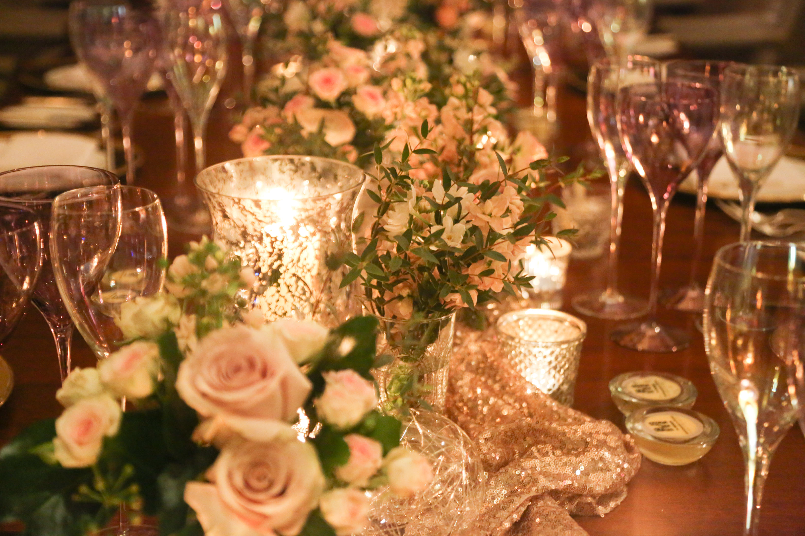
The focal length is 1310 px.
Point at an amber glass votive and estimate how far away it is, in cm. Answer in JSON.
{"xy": [544, 349], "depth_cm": 93.6}
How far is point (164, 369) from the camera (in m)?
0.67
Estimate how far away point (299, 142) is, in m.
1.12
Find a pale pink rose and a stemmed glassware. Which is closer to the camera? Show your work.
Pale pink rose: at (242, 376), depth ~ 63.7 cm
Stemmed glassware: at (660, 165), depth ~ 107.7 cm
Comparison: 63.7 < 107.7
Answer: pale pink rose
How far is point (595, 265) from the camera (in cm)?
126.2
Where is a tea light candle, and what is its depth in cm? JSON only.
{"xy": [672, 434], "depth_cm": 91.1}
